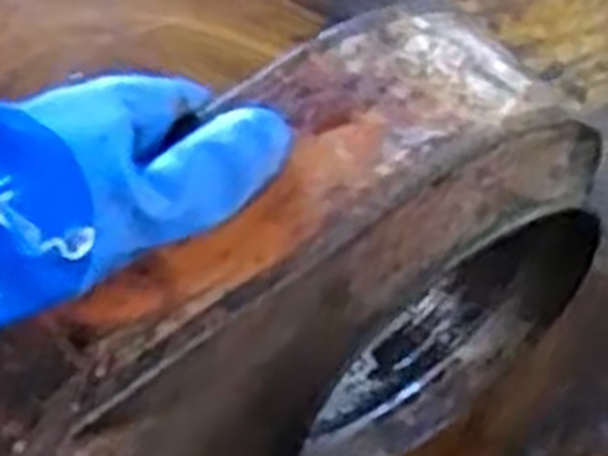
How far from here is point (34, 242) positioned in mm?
420

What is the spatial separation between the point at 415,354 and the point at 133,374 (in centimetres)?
25.6

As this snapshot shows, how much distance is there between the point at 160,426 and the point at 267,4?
17.68 inches

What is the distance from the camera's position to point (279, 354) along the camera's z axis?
493 mm

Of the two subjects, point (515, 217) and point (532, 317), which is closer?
point (515, 217)

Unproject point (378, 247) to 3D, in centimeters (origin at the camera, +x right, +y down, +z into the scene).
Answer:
(2.9, 0.8, 47.8)

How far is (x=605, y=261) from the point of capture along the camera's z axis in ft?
2.428

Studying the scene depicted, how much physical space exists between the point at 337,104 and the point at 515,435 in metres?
0.261

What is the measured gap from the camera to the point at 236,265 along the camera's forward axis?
1.493 ft

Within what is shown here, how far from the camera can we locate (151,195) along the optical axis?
0.436m

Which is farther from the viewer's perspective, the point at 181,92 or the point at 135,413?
the point at 181,92

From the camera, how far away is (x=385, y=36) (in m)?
0.513

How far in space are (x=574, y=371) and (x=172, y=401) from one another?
30.4 centimetres

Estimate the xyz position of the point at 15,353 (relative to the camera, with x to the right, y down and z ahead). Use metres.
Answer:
(-0.103, 0.045, 0.445)

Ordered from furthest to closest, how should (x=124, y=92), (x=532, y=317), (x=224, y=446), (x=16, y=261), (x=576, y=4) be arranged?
(x=576, y=4) → (x=532, y=317) → (x=224, y=446) → (x=124, y=92) → (x=16, y=261)

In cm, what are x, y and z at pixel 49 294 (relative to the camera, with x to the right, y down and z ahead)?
(-8.7, 2.3, 42.8)

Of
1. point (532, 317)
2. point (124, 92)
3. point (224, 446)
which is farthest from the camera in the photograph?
point (532, 317)

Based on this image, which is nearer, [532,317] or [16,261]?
[16,261]

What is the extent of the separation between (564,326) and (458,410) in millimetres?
104

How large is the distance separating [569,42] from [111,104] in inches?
18.56

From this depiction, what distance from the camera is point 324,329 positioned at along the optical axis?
19.61 inches

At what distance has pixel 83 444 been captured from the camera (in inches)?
17.19

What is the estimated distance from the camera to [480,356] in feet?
2.104
